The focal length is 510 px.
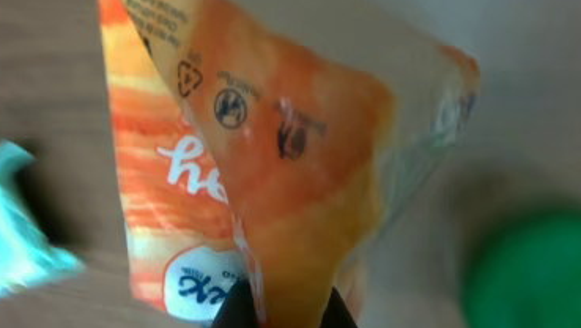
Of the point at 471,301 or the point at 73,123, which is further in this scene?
the point at 73,123

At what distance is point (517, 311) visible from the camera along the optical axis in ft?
0.565

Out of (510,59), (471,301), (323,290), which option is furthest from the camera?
(510,59)

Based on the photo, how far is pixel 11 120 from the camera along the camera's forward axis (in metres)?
0.283

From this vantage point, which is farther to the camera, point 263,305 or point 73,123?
point 73,123

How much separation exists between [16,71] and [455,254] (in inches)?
9.89

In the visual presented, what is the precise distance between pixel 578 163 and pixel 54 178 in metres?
0.271

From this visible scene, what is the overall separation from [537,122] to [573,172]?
0.030 m

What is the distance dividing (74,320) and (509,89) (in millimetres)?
269

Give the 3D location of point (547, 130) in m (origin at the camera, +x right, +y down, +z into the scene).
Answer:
(0.121, -0.016, 0.237)

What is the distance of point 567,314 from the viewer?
0.170 meters

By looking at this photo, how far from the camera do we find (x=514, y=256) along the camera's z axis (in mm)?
169

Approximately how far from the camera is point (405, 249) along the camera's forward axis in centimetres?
26.1

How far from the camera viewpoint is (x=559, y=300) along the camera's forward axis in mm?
169

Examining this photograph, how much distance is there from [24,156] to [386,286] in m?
0.199

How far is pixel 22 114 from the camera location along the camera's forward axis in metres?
0.281

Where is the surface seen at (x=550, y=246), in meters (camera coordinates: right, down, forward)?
(0.085, 0.027, 0.166)

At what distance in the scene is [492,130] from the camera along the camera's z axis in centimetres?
24.2

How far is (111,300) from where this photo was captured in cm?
29.7

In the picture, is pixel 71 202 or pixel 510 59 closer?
pixel 510 59

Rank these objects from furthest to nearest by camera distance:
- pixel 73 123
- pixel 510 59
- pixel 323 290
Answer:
pixel 73 123 → pixel 510 59 → pixel 323 290

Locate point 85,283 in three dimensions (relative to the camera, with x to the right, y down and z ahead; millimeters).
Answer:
(-116, 67, 297)

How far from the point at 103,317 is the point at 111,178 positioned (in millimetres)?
82
